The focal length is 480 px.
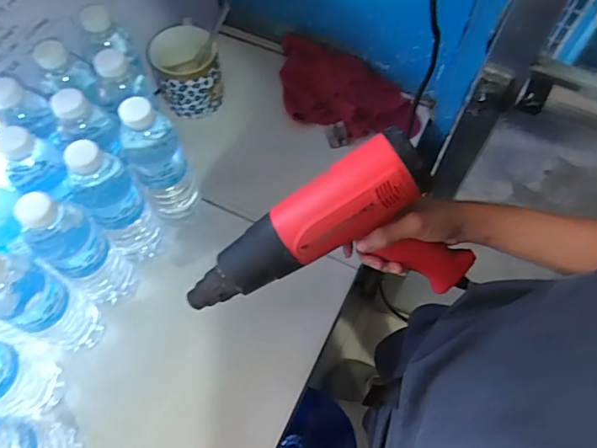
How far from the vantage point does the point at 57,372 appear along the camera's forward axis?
0.545m

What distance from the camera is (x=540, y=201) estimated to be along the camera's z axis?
1611mm

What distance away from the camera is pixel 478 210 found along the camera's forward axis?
0.467 metres

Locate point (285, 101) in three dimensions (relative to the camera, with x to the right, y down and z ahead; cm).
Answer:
(-1.8, -17.9, 69.6)

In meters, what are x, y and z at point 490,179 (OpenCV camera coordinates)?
(0.655, -0.151, 1.610)

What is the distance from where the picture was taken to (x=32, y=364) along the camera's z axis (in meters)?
0.528

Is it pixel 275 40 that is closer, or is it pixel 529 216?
pixel 529 216

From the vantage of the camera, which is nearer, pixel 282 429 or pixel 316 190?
pixel 316 190

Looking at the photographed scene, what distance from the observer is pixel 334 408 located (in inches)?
40.30

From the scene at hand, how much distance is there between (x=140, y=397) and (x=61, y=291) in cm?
15.0

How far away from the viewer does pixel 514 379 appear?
0.352 m

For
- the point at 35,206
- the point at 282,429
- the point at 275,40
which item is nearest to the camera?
the point at 35,206

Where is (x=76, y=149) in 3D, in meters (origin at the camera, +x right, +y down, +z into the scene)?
(-0.202, -0.068, 0.437)

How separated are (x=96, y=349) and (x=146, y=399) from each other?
87 mm

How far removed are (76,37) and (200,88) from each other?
0.162 meters

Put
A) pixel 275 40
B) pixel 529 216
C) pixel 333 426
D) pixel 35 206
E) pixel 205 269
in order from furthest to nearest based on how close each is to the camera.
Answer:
pixel 333 426 → pixel 275 40 → pixel 205 269 → pixel 529 216 → pixel 35 206

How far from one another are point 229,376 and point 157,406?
0.272 feet

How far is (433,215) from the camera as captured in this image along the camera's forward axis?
1.494 ft

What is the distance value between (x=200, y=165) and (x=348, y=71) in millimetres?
261

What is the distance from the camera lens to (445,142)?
0.720m

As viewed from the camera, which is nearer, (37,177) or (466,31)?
(37,177)

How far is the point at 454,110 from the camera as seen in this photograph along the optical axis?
678mm

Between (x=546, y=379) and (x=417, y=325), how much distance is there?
0.920ft
